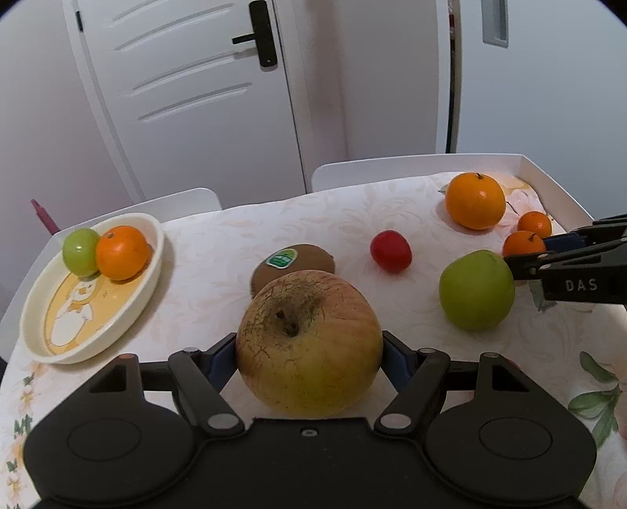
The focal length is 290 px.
**Question:** How much farther than the green apple at pixel column 476, row 290 is the kiwi at pixel column 294, row 260 from the camera?
**Answer:** About 4.1 cm

**Question:** Is the white door at pixel column 188, row 90 in excess of 50 cm from the lens? Return a boolean.
**Answer:** True

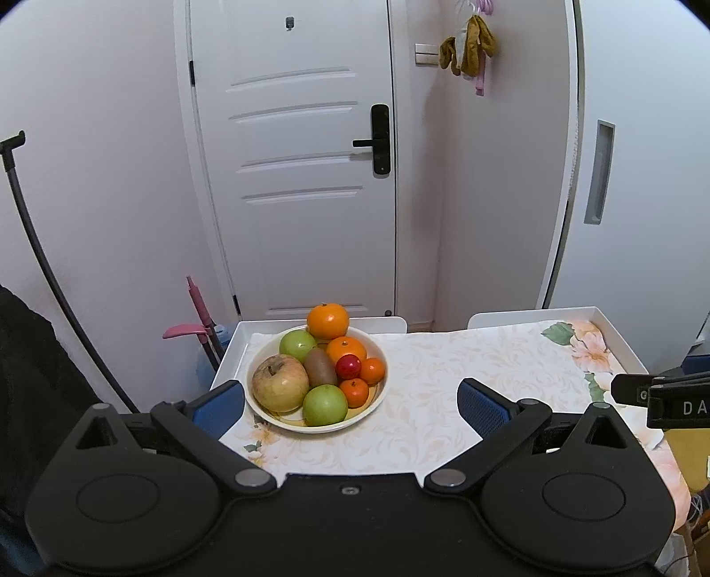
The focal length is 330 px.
**Question:** How much farther than the spot at pixel column 343, row 83 is the spot at pixel column 300, row 247 from the camera?
**Answer:** About 38.0 cm

**Question:** Is the fruit bowl at pixel column 316, row 424 in excess of 70 cm from the lens? Return a boolean.
**Answer:** False

